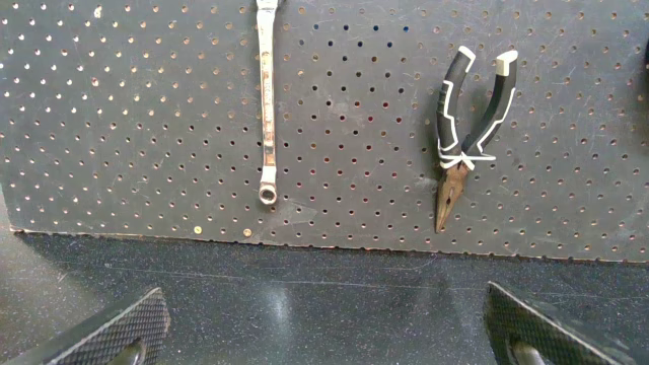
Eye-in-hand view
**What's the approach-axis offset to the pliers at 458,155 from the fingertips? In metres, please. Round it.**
Approx. 0.20m.

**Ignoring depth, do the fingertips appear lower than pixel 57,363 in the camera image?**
No.

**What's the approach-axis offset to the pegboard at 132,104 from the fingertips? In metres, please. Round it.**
Approx. 0.23m.

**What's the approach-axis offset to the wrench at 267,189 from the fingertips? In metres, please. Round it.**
Approx. 0.20m.

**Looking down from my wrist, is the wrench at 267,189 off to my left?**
yes

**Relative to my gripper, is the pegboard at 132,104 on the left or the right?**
From what I can see, left.

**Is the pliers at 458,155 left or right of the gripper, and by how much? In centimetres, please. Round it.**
11cm to the right, roughly.

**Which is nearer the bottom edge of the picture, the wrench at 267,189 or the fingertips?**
The fingertips are nearer the bottom of the picture than the wrench at 267,189.

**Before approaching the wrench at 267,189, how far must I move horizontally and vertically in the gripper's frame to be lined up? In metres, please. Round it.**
The gripper should go 0.06m to the left and 0.07m down.

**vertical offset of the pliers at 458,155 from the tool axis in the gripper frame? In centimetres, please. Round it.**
Shift 3cm down.

